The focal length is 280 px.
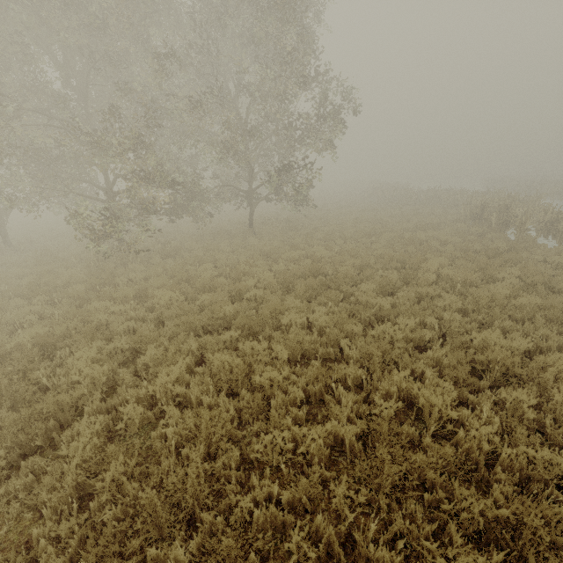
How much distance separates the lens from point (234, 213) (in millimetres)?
25781

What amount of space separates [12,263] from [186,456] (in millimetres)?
13992

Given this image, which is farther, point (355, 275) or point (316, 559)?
point (355, 275)

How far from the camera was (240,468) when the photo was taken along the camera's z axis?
3926 mm

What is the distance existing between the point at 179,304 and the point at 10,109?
9.69 m

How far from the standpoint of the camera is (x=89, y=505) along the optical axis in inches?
140

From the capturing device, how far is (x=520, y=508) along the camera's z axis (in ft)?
9.19

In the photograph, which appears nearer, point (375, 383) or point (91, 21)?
point (375, 383)

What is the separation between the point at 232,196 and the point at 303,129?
585 cm

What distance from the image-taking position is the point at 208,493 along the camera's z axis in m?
3.40

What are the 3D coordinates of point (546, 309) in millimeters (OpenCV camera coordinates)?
(6176, 645, 6555)

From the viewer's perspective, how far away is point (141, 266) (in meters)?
11.4

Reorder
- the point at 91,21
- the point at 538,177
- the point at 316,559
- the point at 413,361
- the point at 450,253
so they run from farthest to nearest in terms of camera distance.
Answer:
the point at 538,177 > the point at 450,253 > the point at 91,21 > the point at 413,361 > the point at 316,559

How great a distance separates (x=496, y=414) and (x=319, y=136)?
14.3 meters

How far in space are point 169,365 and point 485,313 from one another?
770 centimetres

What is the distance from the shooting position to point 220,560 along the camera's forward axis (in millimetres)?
2721

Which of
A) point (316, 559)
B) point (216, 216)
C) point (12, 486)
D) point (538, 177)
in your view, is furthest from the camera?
point (538, 177)

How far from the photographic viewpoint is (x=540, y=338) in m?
6.29

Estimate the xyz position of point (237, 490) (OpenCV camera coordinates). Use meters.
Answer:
(-0.57, 2.68, 3.61)

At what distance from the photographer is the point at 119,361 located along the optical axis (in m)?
6.26

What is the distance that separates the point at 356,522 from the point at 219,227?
18957 mm

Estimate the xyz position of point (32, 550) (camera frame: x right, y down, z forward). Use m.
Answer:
(-2.79, 3.01, 3.15)

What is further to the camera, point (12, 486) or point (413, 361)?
point (413, 361)
